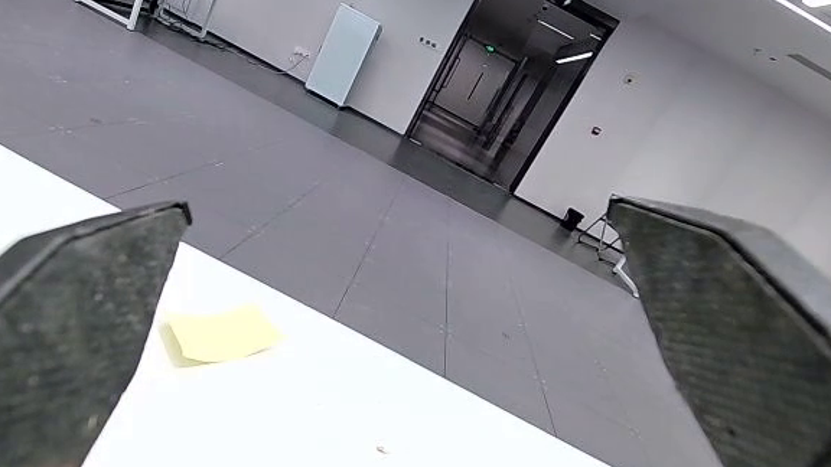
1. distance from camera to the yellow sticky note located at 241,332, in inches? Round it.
approx. 15 inches
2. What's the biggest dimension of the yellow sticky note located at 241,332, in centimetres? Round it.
approx. 8 centimetres
